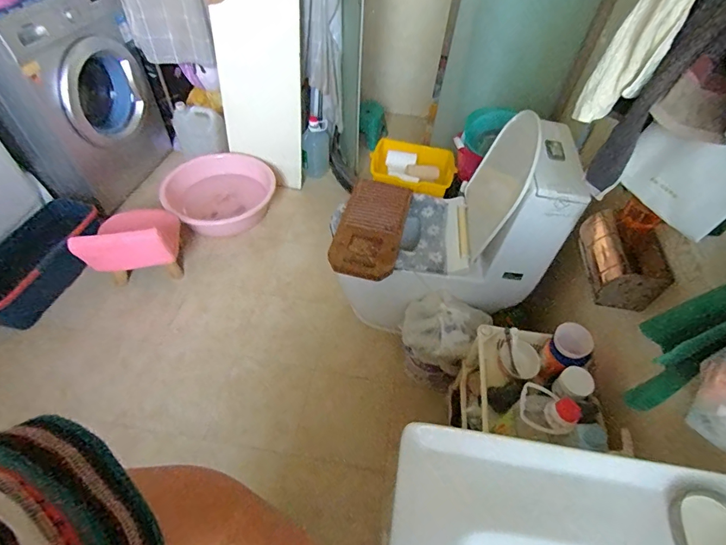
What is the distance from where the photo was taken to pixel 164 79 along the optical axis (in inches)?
73.81

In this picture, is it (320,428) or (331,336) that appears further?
(331,336)

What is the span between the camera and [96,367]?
1.406 meters

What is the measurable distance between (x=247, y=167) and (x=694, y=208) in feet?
5.625

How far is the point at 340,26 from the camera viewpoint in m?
1.637

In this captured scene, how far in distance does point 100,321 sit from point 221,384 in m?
0.514

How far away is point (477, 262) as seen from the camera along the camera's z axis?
1217mm

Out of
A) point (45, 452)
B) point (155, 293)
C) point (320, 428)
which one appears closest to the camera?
point (45, 452)

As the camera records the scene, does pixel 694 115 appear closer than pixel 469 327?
Yes

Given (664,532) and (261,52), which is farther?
(261,52)

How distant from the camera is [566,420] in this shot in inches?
27.79

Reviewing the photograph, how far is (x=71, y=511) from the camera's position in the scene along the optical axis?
7.04 inches

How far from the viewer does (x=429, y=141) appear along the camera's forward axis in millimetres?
1686

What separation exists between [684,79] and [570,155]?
0.514 meters

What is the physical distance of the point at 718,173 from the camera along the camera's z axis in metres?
0.585

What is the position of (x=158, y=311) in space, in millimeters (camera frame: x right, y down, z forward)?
(-766, 145, 1510)

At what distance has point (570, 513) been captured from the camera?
1.649 ft

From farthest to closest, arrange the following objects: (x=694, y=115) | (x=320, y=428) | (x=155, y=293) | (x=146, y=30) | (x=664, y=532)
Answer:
1. (x=146, y=30)
2. (x=155, y=293)
3. (x=320, y=428)
4. (x=694, y=115)
5. (x=664, y=532)

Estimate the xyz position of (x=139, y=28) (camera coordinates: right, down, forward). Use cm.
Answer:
(-93.9, -102.5, 168.1)

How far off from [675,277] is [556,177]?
1.239 feet

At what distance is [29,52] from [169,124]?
2.564 ft

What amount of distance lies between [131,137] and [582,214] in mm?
1958

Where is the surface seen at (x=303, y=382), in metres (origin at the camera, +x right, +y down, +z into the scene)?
(-0.216, 0.404, 1.465)
